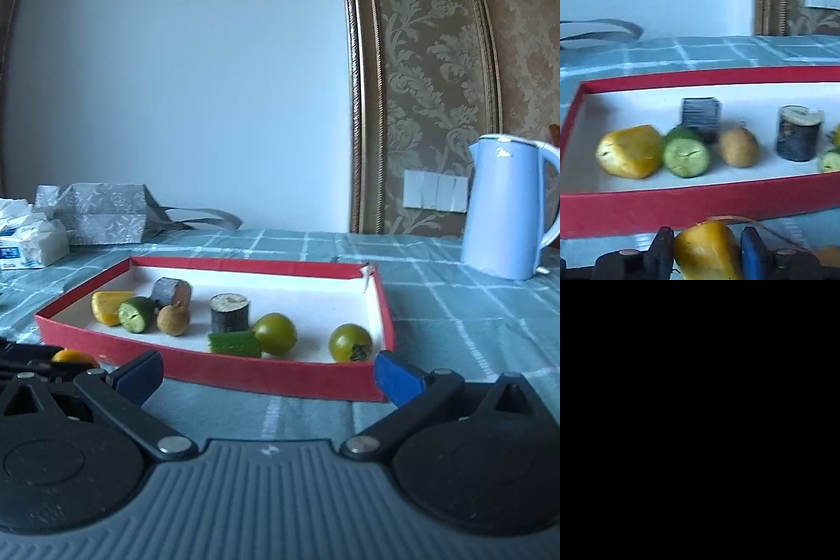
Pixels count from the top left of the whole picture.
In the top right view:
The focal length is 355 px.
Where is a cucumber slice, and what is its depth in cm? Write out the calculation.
Location: (688, 156)
Edges: (685, 177), (688, 128)
Apparent span = sqrt((688 - 685)^2 + (177 - 128)^2) = 49 px
Real span: about 3.3 cm
Distance from the camera = focal length * real span / apparent span = 355 * 3.3 / 49 = 23.9 cm
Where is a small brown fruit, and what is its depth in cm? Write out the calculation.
Location: (738, 147)
Edges: (730, 129), (746, 167)
Apparent span = sqrt((746 - 730)^2 + (167 - 129)^2) = 41 px
Real span: about 3.0 cm
Distance from the camera = focal length * real span / apparent span = 355 * 3.0 / 41 = 26.0 cm
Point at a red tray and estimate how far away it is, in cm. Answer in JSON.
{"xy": [711, 210], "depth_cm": 19.8}
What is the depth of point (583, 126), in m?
0.303
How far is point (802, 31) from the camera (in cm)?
77.7
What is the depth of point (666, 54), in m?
0.534
